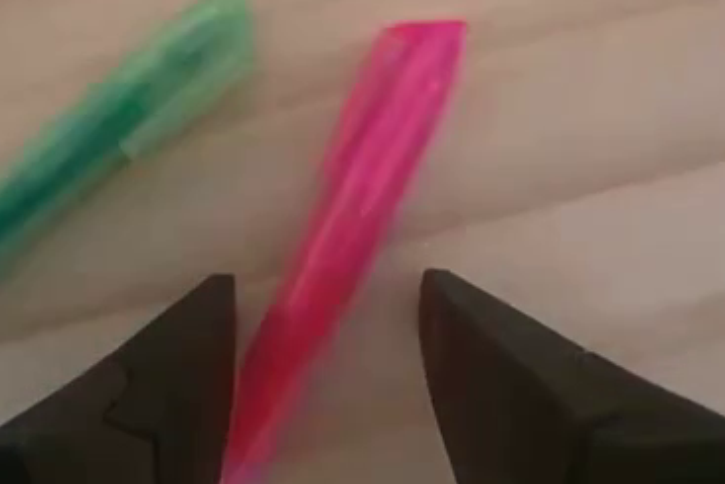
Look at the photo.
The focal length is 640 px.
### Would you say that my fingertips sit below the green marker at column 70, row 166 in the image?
Yes.

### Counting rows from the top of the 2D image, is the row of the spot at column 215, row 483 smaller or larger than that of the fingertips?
The row number is larger for the spot at column 215, row 483.

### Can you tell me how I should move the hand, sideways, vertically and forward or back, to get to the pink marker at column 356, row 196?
Go 0.3 cm right, 1.7 cm up and 0.4 cm forward.

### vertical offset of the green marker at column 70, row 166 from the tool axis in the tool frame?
Offset is 2.1 cm up.

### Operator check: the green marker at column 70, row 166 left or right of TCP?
Should be left.

